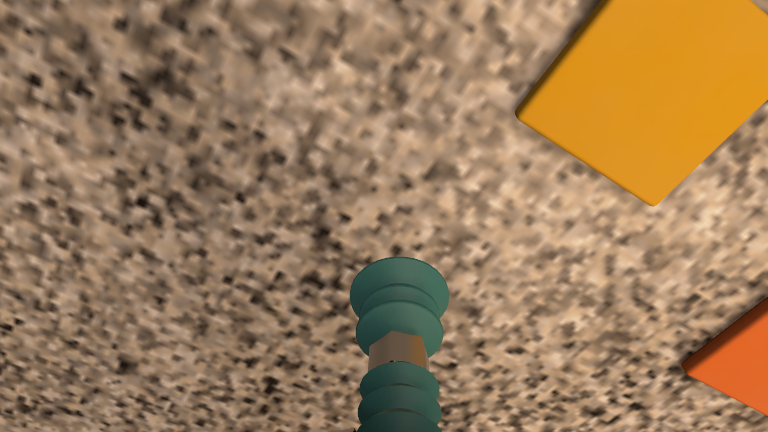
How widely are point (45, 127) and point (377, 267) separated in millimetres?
157

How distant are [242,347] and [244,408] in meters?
0.048

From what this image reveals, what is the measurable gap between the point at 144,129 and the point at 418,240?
11.9 centimetres

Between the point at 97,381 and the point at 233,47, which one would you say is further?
the point at 97,381

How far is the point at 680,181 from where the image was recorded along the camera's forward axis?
0.613ft

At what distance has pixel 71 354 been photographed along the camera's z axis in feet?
0.836

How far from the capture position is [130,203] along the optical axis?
0.680 ft

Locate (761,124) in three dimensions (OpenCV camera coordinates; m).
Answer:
(0.141, -0.034, 0.183)

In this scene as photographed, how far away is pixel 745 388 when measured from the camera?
9.57 inches

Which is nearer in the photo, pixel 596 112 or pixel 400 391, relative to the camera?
pixel 400 391

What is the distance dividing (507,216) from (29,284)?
0.224 m

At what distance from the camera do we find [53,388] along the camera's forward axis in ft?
0.882

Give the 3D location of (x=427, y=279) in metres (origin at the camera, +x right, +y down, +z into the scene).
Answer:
(0.010, 0.015, 0.117)

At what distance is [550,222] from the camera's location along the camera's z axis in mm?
207

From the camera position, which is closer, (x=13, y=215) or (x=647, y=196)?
(x=647, y=196)

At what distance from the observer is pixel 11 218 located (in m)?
0.213

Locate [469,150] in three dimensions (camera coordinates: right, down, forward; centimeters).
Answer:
(3.3, -2.6, 19.1)

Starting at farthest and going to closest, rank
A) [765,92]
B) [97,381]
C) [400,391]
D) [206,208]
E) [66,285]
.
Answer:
[97,381] → [66,285] → [206,208] → [765,92] → [400,391]

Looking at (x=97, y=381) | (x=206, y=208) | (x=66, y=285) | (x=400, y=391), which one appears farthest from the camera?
(x=97, y=381)

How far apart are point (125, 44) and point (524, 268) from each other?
182 mm

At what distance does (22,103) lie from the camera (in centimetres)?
18.6

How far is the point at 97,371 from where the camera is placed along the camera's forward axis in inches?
10.27

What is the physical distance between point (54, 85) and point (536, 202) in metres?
0.192
